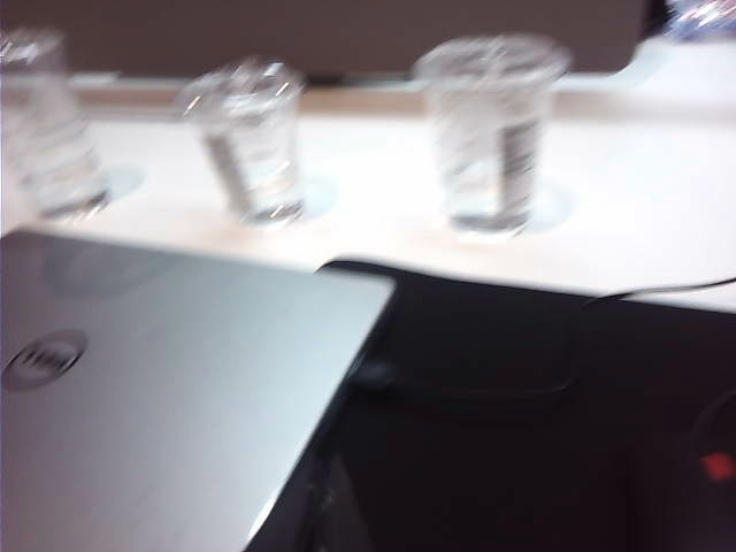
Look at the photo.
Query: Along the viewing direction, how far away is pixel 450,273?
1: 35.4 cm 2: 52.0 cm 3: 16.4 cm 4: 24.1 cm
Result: 1
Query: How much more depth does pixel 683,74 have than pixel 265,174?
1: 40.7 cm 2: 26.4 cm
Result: 2
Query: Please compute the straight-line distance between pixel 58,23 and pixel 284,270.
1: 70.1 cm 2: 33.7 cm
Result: 1
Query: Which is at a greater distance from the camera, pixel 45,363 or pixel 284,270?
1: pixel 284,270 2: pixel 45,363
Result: 1
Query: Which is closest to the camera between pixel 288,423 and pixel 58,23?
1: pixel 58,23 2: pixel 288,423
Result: 2
